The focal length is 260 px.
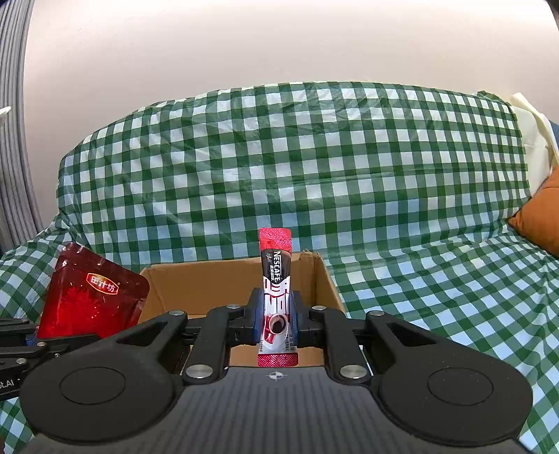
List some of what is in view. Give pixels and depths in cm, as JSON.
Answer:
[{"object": "box", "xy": [210, 283], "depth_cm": 39.8}]

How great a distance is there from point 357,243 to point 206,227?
34.9 cm

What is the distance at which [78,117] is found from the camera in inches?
25.23

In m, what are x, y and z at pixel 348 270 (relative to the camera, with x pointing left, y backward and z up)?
(-0.152, -0.544, -0.075)

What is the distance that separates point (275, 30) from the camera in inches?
23.04

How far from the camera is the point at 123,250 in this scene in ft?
1.90

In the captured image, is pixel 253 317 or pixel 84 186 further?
pixel 84 186

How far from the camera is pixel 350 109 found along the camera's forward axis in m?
0.55

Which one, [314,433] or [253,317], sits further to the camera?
[253,317]

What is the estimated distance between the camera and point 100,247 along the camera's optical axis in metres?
0.58

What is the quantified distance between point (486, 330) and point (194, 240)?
0.63 m

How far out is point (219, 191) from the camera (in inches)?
22.29

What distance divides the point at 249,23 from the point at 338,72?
304 millimetres

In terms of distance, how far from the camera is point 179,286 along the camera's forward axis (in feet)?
1.31

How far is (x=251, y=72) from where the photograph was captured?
24.87 inches

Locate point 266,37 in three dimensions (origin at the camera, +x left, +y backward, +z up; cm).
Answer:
(3.5, -59.3, 57.2)

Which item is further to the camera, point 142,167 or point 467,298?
point 142,167

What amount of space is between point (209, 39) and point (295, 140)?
0.44 m
